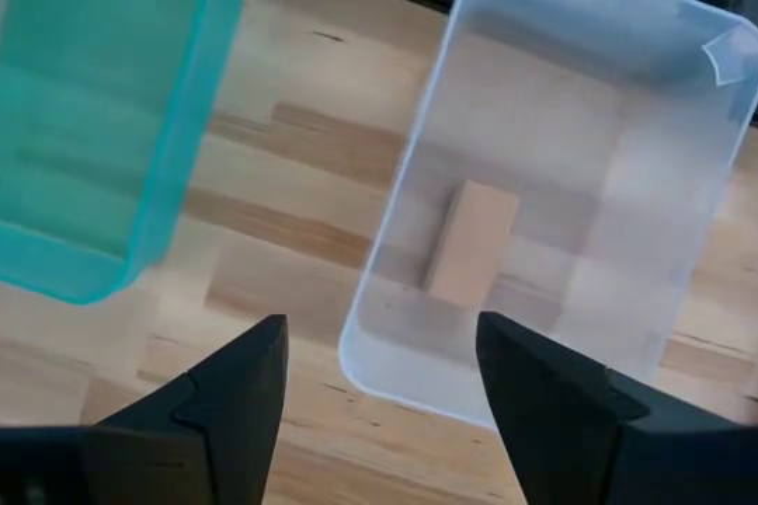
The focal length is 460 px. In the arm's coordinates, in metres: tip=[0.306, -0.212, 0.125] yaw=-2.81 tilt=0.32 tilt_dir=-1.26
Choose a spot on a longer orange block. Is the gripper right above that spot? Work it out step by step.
Longer orange block: at (473, 240)
Going straight down, the gripper lands at: (363, 277)
Gap right in the image ~ 0.056 m
Gap up in the image ~ 0.020 m
Image right, in the arm's axes = (cos(yaw), sin(yaw)) = (cos(-2.81), sin(-2.81)) = (-0.946, -0.326)
Image up, in the arm's axes = (-sin(yaw), cos(yaw)) = (0.326, -0.946)
Move = gap right * image right + gap up * image up = 0.056 * (-0.946, -0.326) + 0.020 * (0.326, -0.946) = (-0.046, -0.037) m
New position = tip + move = (0.306, -0.212) + (-0.046, -0.037) = (0.260, -0.249) m
Distance to move = sqrt((-0.046)**2 + (-0.037)**2) = 0.059 m
Lined up (within 0.02 m)? 0.059 >= 0.02, so no
